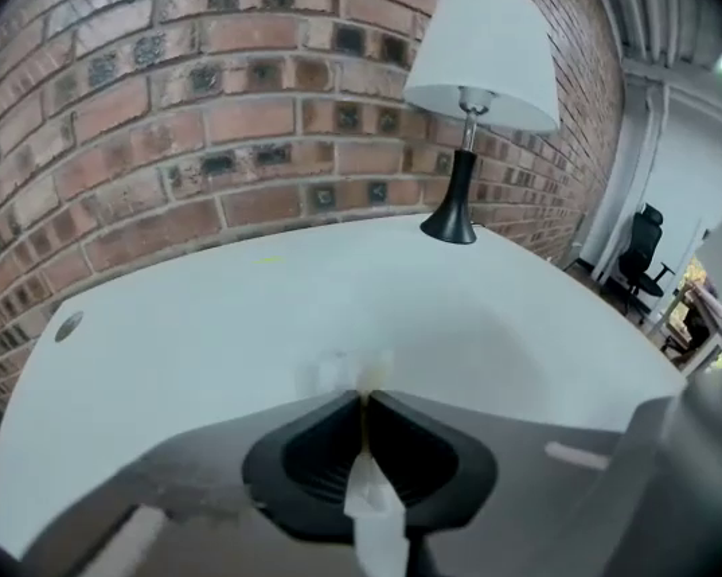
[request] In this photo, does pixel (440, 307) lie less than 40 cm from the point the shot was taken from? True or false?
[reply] True.
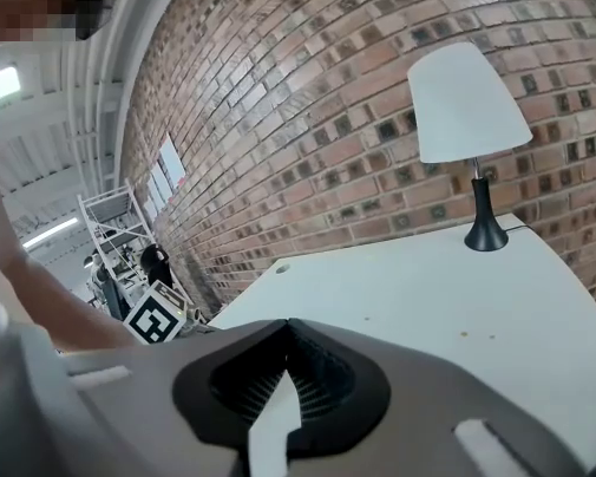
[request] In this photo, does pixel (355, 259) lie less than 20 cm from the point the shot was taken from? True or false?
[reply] False.
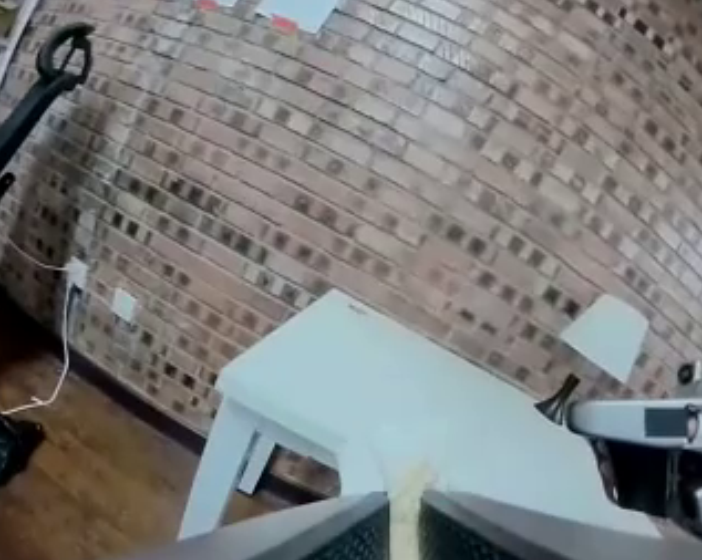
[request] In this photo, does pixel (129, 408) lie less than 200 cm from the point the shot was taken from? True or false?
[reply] True.
